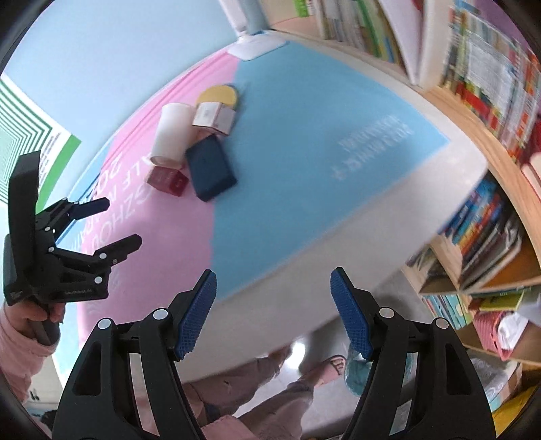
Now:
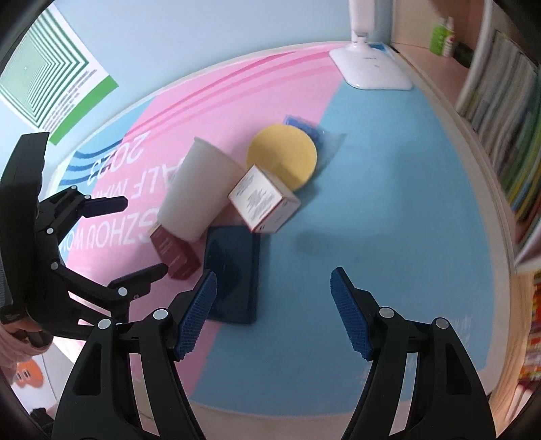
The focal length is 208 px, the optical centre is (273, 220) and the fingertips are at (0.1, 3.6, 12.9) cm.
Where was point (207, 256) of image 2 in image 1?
[192, 170]
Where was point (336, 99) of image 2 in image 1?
[239, 70]
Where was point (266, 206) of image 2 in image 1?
[215, 110]
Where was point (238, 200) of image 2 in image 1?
[198, 121]
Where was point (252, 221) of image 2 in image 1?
[210, 122]
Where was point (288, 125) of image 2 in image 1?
[213, 85]
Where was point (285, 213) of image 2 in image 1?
[228, 116]
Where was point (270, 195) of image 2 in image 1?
[216, 104]
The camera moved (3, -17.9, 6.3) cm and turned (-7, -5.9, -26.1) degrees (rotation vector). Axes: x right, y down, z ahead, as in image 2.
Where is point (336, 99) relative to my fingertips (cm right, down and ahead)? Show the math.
Match in image 1: (239, 70)
Lens distortion: too large to triangulate
Estimated depth ≈ 24.7 cm
Right of the camera ≈ 9.0 cm
Down from the camera ≈ -17.0 cm
Offset = (right, down, depth) - fingertips = (9.0, -17.0, 24.7) - (0.1, 3.6, 12.9) = (8.9, -20.6, 11.8) cm
Would the fingertips close on that exact spot? no
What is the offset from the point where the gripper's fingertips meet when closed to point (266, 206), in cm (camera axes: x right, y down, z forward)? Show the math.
Match in image 1: (215, 110)
Lens distortion: too large to triangulate
Estimated depth ≈ 16.4 cm
Right of the camera = (x - centre x) × depth / focal length = (266 - 273) × 16.4 / 208 = -0.6 cm
Down from the camera = (y - centre y) × depth / focal length = (206 - 220) × 16.4 / 208 = -1.1 cm
Offset = (right, down, depth) - fingertips = (-0.6, -1.1, 16.4) - (0.1, 3.6, 12.9) = (-0.7, -4.7, 3.5) cm
Would the fingertips close on that exact spot? no
